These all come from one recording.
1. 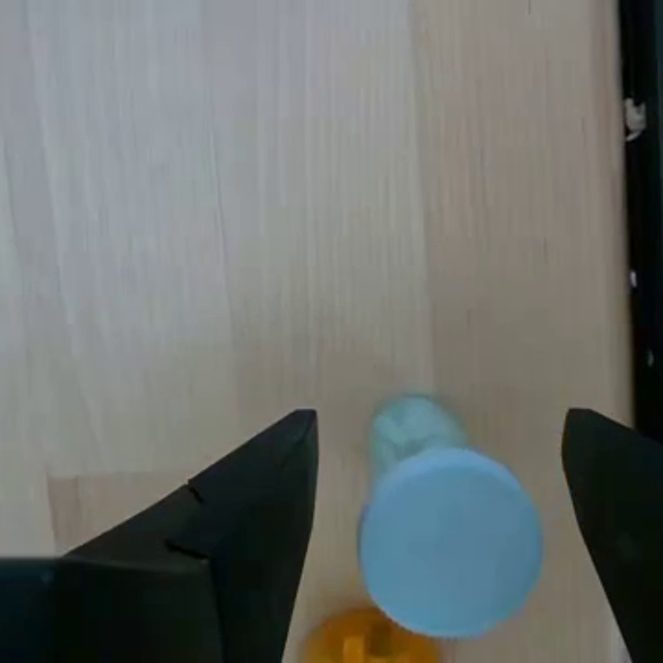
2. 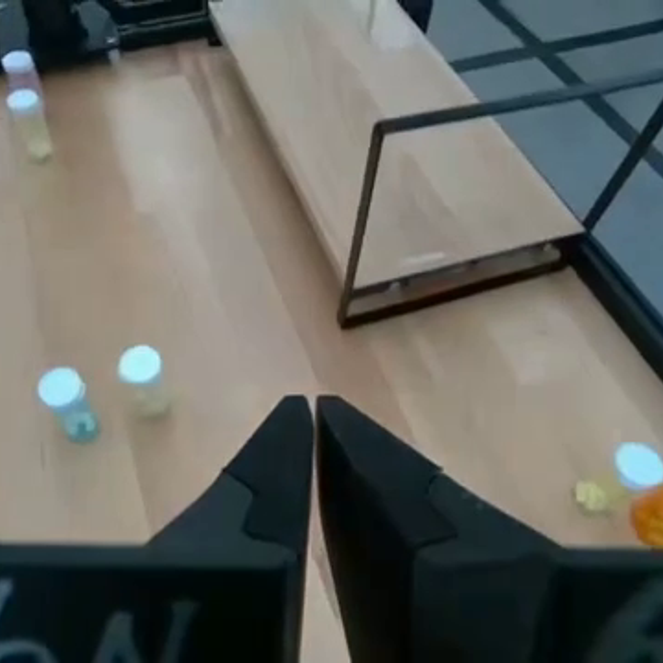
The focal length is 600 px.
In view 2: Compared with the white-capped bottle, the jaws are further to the right in the image.
